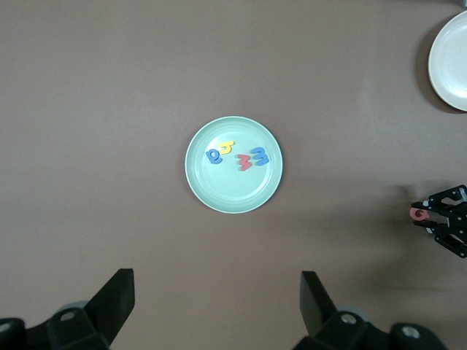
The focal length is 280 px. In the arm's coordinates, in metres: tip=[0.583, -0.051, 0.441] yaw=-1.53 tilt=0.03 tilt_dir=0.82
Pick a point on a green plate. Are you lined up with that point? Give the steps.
Green plate: at (232, 184)
Going straight down, the gripper lands at: (235, 193)
Gap right in the image ≈ -0.006 m
Gap up in the image ≈ 0.019 m
Image right, in the arm's axes = (cos(yaw), sin(yaw)) = (cos(-1.53), sin(-1.53)) = (0.041, -0.999)
Image up, in the arm's axes = (-sin(yaw), cos(yaw)) = (0.999, 0.041)
Move = gap right · image right + gap up · image up = -0.006 · (0.041, -0.999) + 0.019 · (0.999, 0.041) = (0.019, 0.007) m
Target = tip + move = (0.583, -0.051) + (0.019, 0.007) = (0.602, -0.044) m
Distance to move = √(0.019² + 0.007²) = 0.02025 m
Lined up (within 0.02 m)? 0.02025 ≥ 0.02, so no
